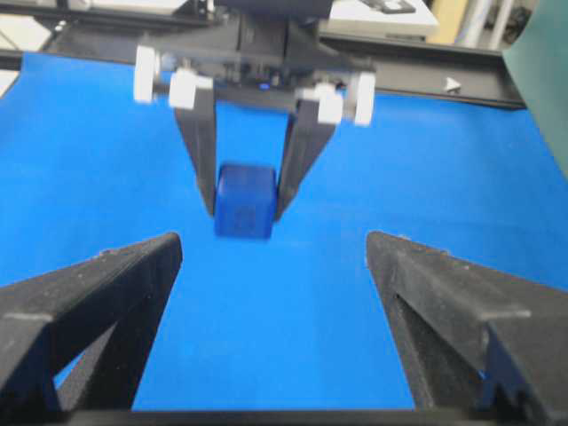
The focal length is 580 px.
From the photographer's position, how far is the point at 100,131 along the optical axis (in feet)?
2.11

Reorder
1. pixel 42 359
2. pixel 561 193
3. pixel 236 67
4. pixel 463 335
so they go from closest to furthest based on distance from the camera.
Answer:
pixel 42 359 < pixel 463 335 < pixel 236 67 < pixel 561 193

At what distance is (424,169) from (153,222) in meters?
0.31

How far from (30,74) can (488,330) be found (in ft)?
2.41

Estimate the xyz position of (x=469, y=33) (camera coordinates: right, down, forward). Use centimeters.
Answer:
(73.8, -72.8, 224.5)

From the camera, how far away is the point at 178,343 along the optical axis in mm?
446

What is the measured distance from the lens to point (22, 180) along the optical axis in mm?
565

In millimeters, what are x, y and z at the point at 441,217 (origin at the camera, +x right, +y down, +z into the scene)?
(167, -3, 600)

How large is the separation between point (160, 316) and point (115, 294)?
0.105 ft

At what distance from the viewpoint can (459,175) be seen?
658 millimetres

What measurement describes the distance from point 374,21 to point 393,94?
1.155 feet

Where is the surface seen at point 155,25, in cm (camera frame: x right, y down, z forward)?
(-18.4, -28.9, 85.5)

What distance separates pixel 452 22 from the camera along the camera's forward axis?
221.1cm

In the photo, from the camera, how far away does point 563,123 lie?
70.0cm

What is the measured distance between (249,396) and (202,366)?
0.139 feet

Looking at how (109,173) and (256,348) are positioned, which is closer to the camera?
(256,348)

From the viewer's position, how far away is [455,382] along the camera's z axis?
118mm

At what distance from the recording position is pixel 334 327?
1.568ft

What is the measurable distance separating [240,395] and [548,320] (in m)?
0.35

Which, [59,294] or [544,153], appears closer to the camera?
[59,294]

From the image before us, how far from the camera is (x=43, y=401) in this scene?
8.8cm

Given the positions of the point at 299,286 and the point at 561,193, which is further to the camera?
the point at 561,193

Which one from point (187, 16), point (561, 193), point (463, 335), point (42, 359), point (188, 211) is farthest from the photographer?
point (187, 16)
